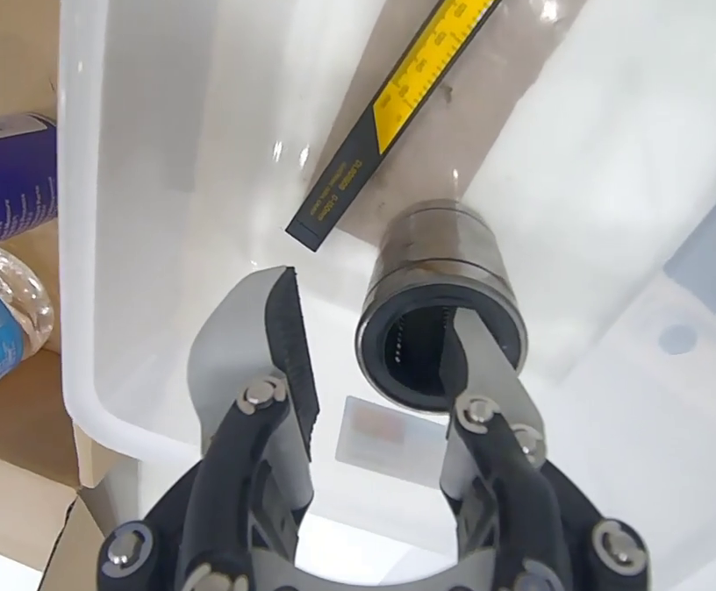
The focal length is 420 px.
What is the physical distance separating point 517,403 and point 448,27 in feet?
0.399

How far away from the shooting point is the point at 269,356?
0.348ft

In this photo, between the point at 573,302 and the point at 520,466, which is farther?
the point at 573,302

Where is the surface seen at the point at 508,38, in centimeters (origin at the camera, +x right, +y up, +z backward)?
(5.2, 8.9, -14.2)

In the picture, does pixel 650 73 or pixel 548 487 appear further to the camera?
pixel 650 73

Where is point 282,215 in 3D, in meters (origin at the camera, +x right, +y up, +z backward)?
(-0.033, 0.035, -0.187)

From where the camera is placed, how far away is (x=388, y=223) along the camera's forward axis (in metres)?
0.181

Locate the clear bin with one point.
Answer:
(68, 195)

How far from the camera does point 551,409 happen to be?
21.6 centimetres

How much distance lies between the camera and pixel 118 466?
0.298m

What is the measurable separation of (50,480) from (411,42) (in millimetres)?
249

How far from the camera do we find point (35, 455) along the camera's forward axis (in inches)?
8.09

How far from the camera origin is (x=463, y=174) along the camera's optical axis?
0.167 meters

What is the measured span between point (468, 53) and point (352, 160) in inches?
2.20

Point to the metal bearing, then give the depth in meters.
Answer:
[439,259], 0.127 meters

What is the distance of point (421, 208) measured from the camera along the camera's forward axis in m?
0.175

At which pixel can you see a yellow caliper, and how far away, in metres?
[460,19], 0.136 metres

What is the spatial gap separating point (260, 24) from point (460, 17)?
0.071 m

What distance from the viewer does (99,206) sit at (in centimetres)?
10.4
